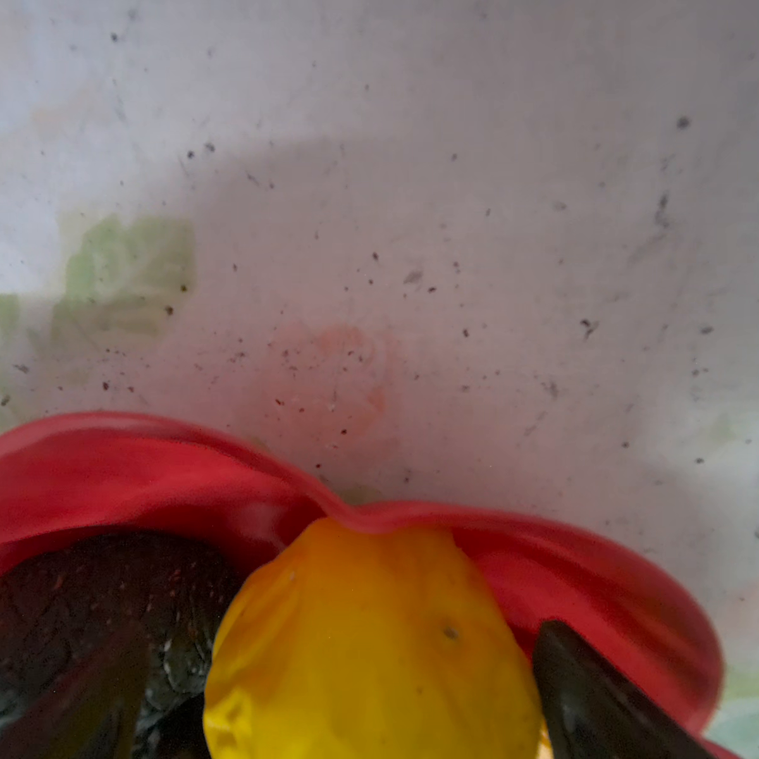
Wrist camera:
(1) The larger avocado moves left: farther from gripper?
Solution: yes
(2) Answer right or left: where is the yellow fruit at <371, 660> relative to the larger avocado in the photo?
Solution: right
